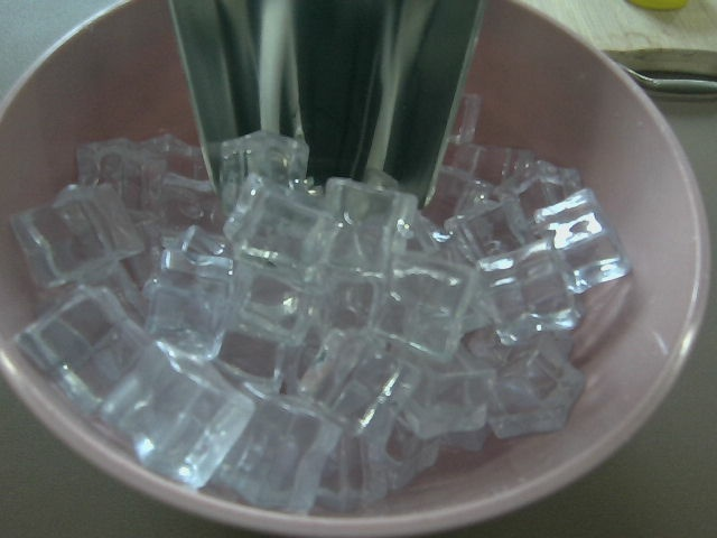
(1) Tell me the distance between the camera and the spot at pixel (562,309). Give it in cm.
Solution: 17.7 cm
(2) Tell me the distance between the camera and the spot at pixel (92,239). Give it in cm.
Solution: 15.8 cm
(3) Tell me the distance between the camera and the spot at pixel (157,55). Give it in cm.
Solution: 18.7 cm
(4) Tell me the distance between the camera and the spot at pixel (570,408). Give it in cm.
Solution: 14.9 cm
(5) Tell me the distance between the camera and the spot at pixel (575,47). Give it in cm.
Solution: 18.2 cm
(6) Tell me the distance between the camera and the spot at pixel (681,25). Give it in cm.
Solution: 33.8 cm
